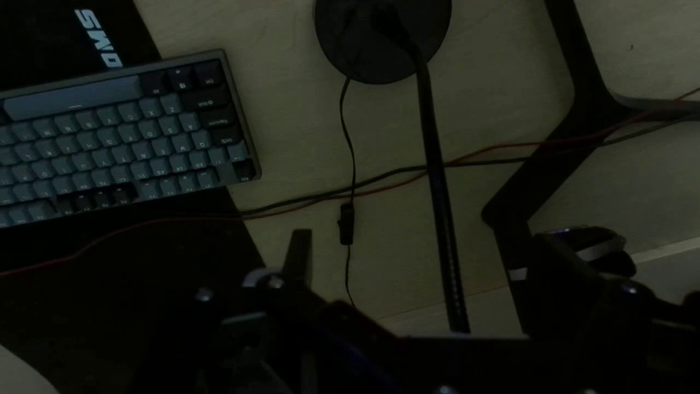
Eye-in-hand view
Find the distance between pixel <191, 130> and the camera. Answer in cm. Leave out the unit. 37.9
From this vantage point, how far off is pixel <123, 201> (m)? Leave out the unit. 0.410
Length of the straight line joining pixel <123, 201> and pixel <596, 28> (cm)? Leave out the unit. 51.2
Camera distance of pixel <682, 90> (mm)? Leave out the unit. 460
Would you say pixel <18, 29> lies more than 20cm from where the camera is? yep
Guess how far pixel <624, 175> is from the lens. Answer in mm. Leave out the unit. 528
